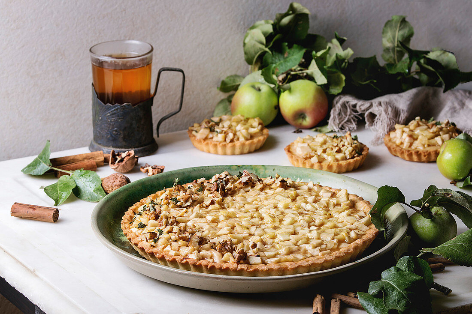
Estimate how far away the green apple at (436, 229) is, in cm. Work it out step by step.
Edge pixels: (416, 234), (452, 216)
Physical span: about 4.3 cm
Apparent span = sqrt((452 - 416)^2 + (234 - 216)^2) = 40 px
Focal length: about 1180 px
Depth = focal length * physical span / apparent span = 1180 * 4.3 / 40 = 126.8 cm
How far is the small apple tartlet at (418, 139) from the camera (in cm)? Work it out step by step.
Edge pixels: (384, 142), (461, 132)
Physical span: about 9.5 cm
Apparent span = sqrt((461 - 384)^2 + (142 - 132)^2) = 78 px
Depth = focal length * physical span / apparent span = 1180 * 9.5 / 78 = 143.7 cm
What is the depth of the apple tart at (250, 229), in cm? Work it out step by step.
Edge pixels: (122, 216), (377, 231)
Physical span: about 26.7 cm
Apparent span = sqrt((377 - 122)^2 + (231 - 216)^2) = 255 px
Depth = focal length * physical span / apparent span = 1180 * 26.7 / 255 = 123.6 cm
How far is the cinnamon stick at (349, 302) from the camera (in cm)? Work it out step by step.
Edge pixels: (331, 295), (363, 308)
Physical span: about 3.4 cm
Apparent span = sqrt((363 - 331)^2 + (308 - 295)^2) = 35 px
Depth = focal length * physical span / apparent span = 1180 * 3.4 / 35 = 114.6 cm
